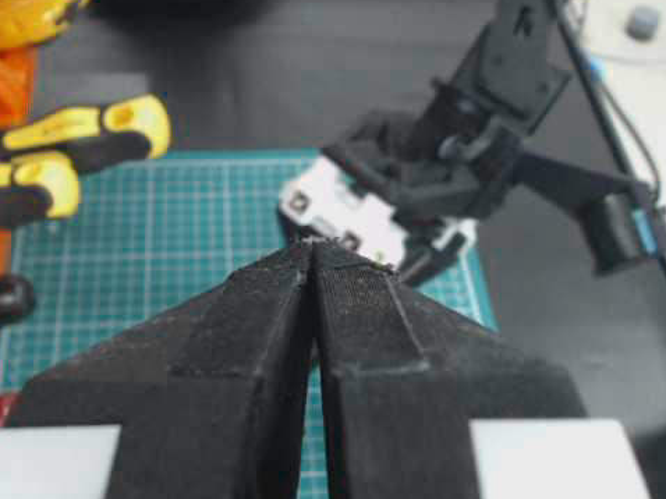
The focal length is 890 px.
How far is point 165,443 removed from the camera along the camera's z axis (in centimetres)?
6.9

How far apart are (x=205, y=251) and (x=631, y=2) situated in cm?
175.1

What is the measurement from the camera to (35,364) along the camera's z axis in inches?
19.43

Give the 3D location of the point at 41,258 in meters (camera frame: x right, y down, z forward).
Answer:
(-0.177, 0.006, 0.537)

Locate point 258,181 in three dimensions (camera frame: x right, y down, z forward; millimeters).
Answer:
(-50, -45, 591)

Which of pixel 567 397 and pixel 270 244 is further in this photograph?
pixel 270 244

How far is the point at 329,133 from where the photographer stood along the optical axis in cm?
62.6

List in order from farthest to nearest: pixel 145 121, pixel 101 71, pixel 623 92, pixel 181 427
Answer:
pixel 623 92
pixel 101 71
pixel 145 121
pixel 181 427

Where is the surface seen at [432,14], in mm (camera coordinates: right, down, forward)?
(82, -193, 722)

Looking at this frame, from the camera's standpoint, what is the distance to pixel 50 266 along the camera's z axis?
1.752ft

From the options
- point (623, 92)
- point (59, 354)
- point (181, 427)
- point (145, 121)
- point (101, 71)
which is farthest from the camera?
point (623, 92)

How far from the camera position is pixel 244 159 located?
60.2 centimetres

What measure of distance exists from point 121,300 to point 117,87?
0.612ft

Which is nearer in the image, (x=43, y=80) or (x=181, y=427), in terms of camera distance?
(x=181, y=427)

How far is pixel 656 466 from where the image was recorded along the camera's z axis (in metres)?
0.489

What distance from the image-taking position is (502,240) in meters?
0.579

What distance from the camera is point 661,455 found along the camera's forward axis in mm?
493

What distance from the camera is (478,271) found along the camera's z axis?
22.09 inches

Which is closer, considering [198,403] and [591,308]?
[198,403]

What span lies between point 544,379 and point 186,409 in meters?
0.030

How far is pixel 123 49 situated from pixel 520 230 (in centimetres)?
32.2

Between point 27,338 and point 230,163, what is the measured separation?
178 mm

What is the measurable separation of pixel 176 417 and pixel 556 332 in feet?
1.610
